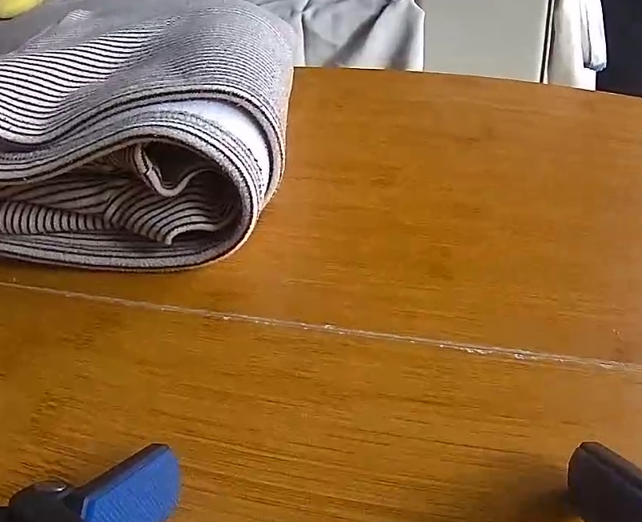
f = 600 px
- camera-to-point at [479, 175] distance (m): 0.274
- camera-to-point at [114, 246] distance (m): 0.232
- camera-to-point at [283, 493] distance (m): 0.147
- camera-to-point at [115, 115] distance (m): 0.214
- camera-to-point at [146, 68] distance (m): 0.242
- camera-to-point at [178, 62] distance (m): 0.240
